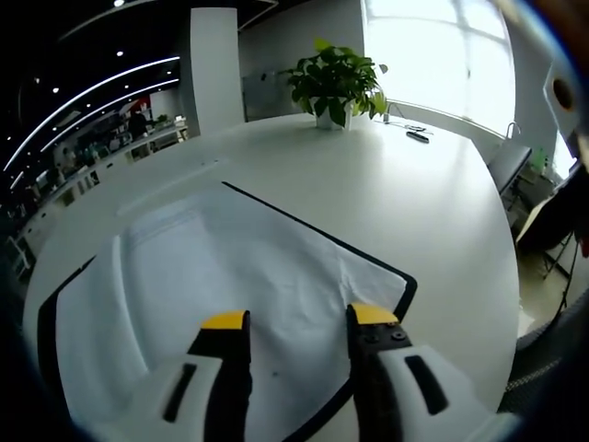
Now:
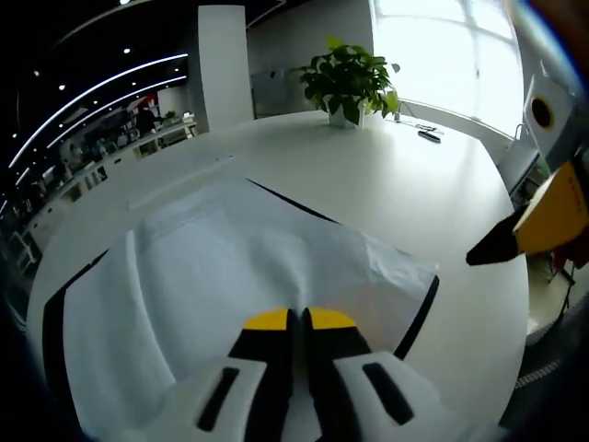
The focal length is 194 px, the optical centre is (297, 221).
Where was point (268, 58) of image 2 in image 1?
[259, 61]
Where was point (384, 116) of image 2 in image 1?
[371, 117]
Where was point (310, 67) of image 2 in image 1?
[297, 70]
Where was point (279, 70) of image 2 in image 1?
[270, 72]
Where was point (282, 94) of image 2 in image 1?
[272, 97]
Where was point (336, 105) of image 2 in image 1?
[322, 107]
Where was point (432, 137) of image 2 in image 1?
[420, 138]
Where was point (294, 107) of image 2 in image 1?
[283, 109]
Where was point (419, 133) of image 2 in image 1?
[407, 133]
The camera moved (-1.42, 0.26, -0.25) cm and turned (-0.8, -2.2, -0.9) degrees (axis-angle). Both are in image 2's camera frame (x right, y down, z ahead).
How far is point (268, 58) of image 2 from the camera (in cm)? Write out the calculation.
Same point in image 1: (259, 61)
Lens distortion: too large to triangulate
Depth by eye: about 236.2 cm
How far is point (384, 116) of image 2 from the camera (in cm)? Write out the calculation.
Same point in image 1: (371, 117)
Lens distortion: too large to triangulate
Depth by eye: about 62.7 cm
